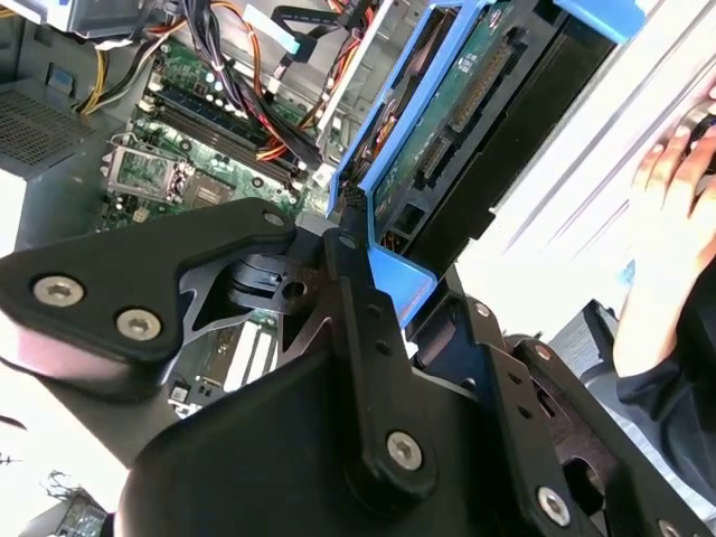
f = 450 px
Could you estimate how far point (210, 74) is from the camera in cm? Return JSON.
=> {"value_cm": 38.3}
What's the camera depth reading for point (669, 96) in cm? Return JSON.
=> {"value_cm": 41.5}
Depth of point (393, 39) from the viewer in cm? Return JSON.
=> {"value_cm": 38.9}
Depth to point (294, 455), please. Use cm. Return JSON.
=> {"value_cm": 6.1}
